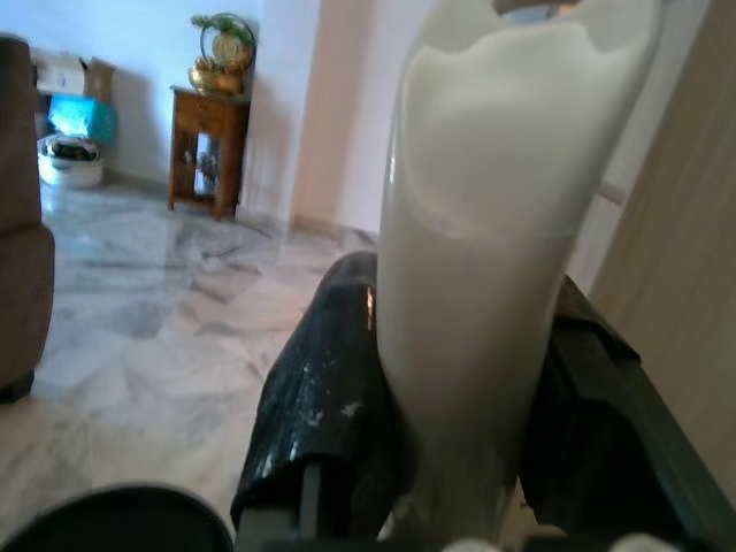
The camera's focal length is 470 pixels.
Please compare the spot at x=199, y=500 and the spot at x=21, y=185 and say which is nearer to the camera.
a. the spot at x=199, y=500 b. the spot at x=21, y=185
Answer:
a.
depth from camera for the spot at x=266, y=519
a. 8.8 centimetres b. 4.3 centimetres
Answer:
a.
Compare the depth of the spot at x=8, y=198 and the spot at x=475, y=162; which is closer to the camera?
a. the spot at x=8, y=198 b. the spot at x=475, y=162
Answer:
b.
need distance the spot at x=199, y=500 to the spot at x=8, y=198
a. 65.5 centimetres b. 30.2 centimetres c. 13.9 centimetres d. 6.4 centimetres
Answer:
a.
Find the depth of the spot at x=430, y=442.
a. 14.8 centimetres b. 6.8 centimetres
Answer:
b.
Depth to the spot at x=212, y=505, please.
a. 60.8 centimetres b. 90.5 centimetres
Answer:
b.
